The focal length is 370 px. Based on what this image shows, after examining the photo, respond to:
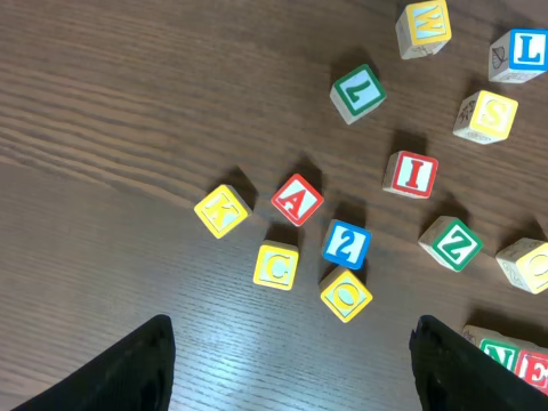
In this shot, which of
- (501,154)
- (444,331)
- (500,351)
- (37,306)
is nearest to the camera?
(444,331)

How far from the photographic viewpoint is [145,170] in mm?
312

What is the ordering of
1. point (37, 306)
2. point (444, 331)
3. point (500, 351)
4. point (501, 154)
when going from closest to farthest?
point (444, 331), point (500, 351), point (501, 154), point (37, 306)

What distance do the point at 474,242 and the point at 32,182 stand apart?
0.357 meters

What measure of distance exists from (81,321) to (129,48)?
0.760ft

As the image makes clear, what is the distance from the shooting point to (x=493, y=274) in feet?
0.979

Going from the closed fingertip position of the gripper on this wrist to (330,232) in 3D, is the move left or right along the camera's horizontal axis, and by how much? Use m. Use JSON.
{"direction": "right", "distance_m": 0.039}

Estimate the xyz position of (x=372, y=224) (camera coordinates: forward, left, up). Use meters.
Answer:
(0.303, -0.082, -0.015)

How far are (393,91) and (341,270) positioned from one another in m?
0.151

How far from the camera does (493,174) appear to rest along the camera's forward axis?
297 mm

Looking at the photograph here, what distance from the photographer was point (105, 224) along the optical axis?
0.315m

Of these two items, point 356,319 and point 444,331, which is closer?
point 444,331

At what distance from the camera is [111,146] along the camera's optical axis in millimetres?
313

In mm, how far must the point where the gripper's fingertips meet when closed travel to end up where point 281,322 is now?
223

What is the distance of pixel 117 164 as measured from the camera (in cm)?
31.3

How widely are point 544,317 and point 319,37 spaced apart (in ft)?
0.981

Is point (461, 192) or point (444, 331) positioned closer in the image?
point (444, 331)

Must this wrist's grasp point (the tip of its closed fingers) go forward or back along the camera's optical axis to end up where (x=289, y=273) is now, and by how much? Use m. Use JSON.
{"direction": "forward", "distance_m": 0.182}

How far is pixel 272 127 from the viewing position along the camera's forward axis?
1.002 feet

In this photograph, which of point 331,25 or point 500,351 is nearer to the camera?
point 500,351

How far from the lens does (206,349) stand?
1.026 ft

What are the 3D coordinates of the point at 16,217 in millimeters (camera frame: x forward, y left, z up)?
(318, 216, -10)

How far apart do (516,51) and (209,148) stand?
0.246 metres

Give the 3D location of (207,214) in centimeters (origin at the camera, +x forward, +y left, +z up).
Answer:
(27.9, 4.9, -0.6)

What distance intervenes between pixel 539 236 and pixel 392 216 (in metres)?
0.124

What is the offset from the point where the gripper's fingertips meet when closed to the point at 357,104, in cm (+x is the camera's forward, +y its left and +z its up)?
(17.6, -5.9, 10.8)

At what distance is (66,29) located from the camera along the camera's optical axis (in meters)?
0.313
